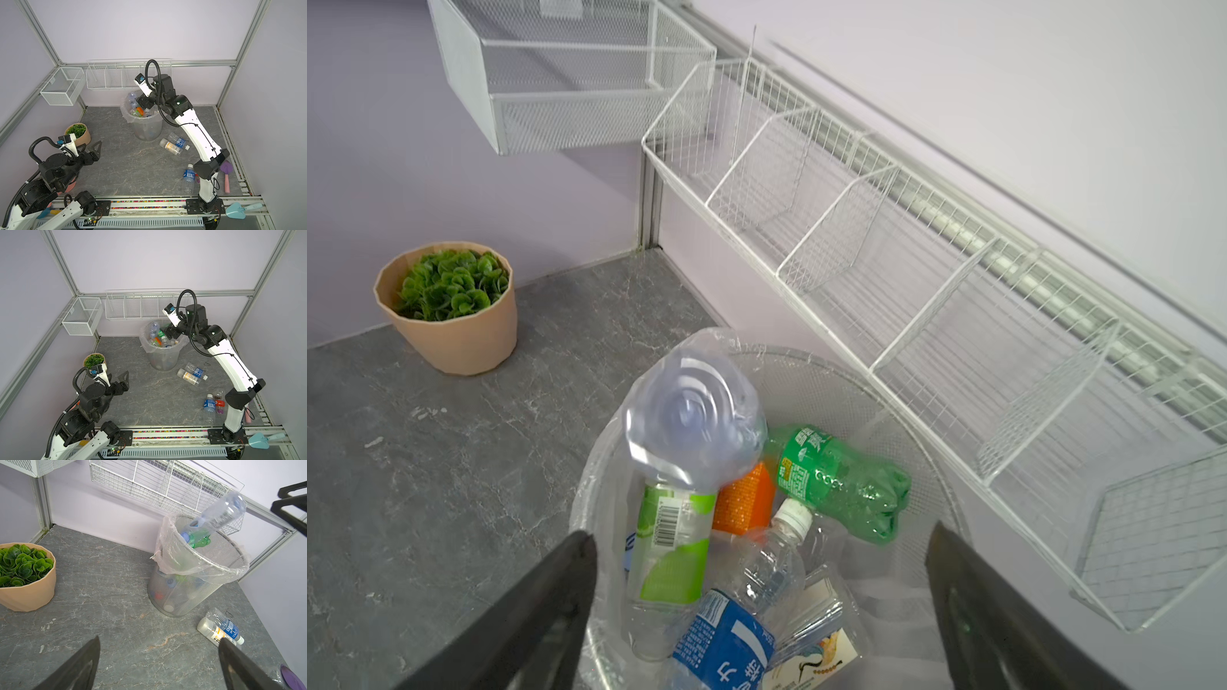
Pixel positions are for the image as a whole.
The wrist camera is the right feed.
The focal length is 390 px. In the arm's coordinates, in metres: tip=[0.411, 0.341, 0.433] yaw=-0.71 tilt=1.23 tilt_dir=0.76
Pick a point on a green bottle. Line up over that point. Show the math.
Green bottle: pixel (836, 478)
Spot straight below the gripper: (664, 657)
Gap right in the image ≈ 0.117 m
Gap up in the image ≈ 0.106 m
Image right, in the arm's axes = (cos(yaw), sin(yaw)) = (cos(-0.71), sin(-0.71)) = (0.758, -0.652)
Image up, in the arm's axes = (-sin(yaw), cos(yaw)) = (0.652, 0.758)
Move = gap right × image right + gap up × image up = 0.117 × (0.758, -0.652) + 0.106 × (0.652, 0.758) = (0.158, 0.004) m
Goal = tip + move = (0.411, 0.341) + (0.158, 0.004) = (0.569, 0.345) m
Distance to move = √(0.158² + 0.004²) = 0.158 m
Lined up to begin with (within 0.02 m)? 0.158 ≥ 0.02, so no
